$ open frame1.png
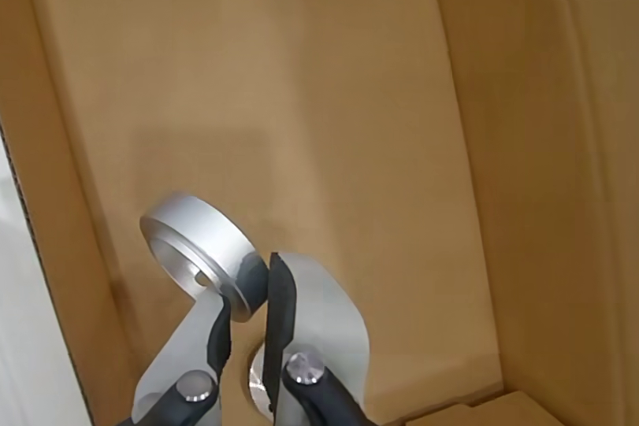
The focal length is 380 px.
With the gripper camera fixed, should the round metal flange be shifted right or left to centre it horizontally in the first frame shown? right
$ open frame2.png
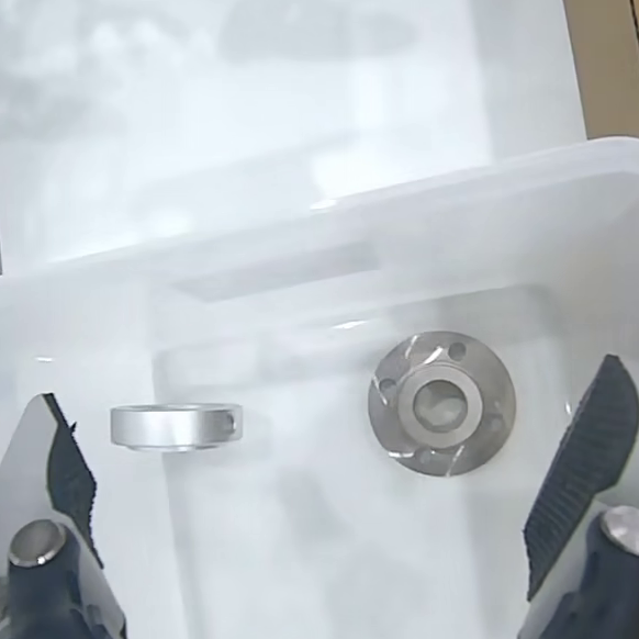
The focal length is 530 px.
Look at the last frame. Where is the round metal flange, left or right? right
